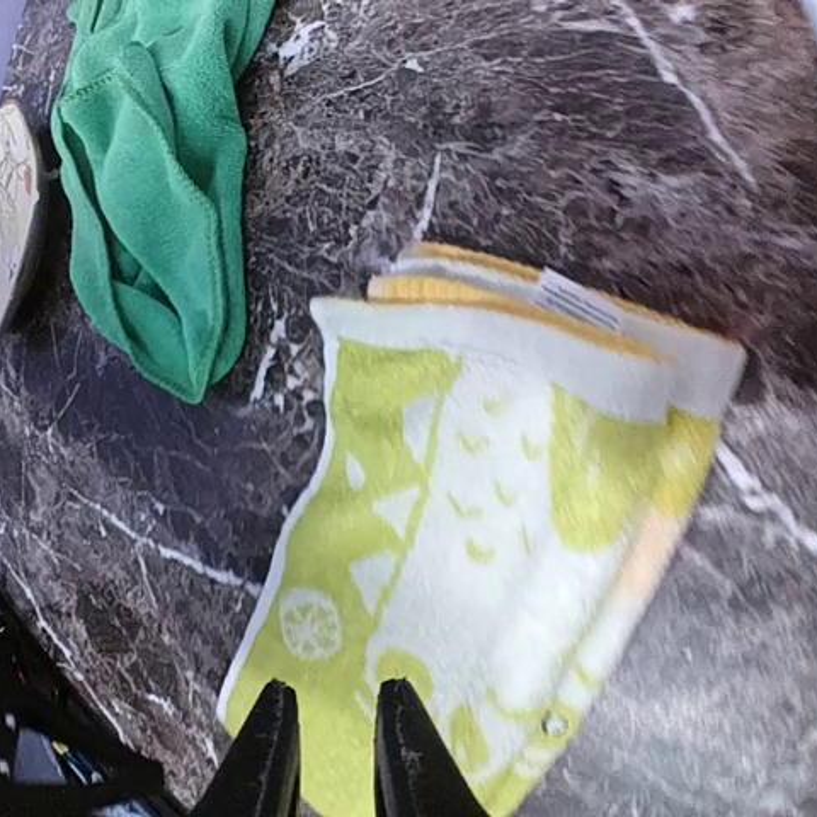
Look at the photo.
Q: Determine the lateral and vertical displacement of the end effector required to align it with the green towel @ column 148, row 135 in the gripper's frame.
A: 8.6 cm left, then 9.8 cm up
Q: the depth at the green towel @ column 148, row 135?
A: 23.6 cm
